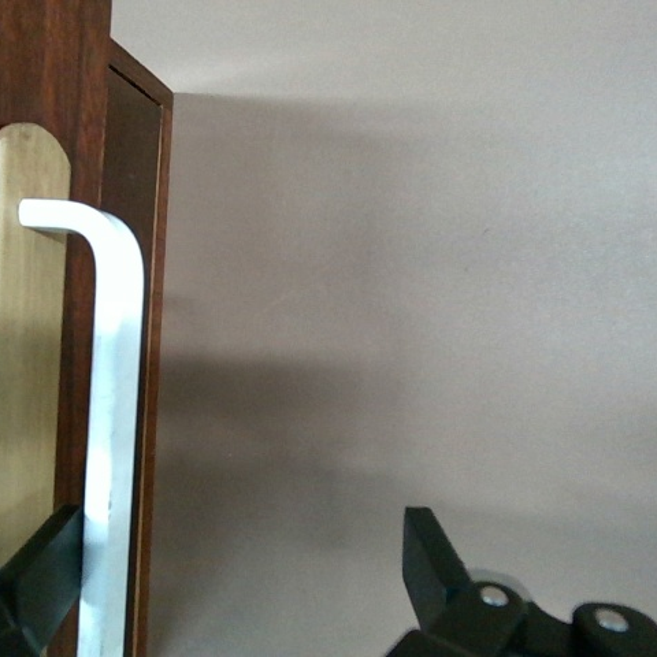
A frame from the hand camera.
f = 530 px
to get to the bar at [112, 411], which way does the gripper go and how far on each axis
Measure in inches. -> 1.2 inches left, 1.8 inches up, 1.2 inches back
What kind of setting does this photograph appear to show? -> It shows an indoor setting with brown wooden surfaces beside a plain, pale wall.
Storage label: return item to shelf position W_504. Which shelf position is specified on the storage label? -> The storage label specifies shelf position W_504.
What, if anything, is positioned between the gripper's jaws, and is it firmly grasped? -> A silvery-white handle; no firm grasp is evident
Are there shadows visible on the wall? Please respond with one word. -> Yes
